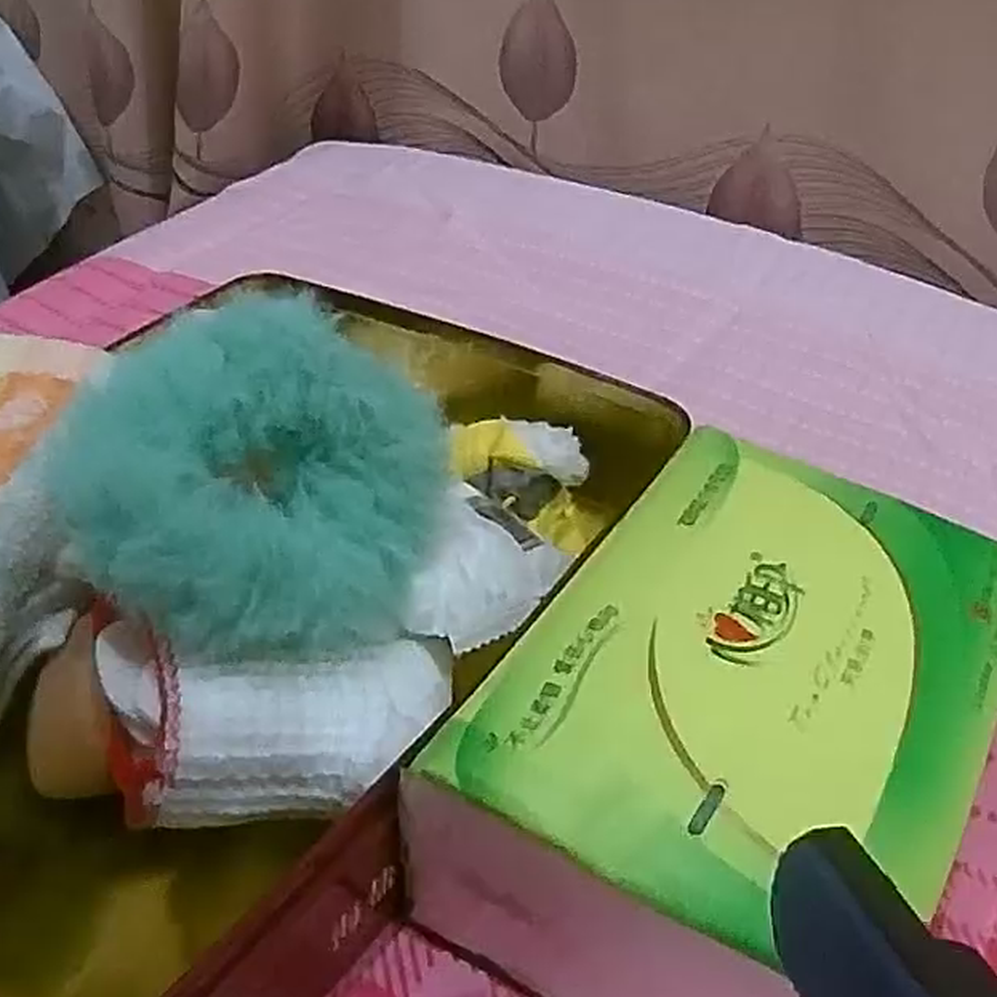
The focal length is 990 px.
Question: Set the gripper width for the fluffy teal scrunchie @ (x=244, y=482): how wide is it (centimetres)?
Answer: about 7.9 centimetres

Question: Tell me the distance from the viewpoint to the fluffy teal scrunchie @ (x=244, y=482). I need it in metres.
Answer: about 0.195 metres

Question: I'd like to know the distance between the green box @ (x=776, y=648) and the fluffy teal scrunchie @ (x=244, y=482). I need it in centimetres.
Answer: about 11.0 centimetres

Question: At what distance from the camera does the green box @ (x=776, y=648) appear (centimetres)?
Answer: about 17.9 centimetres

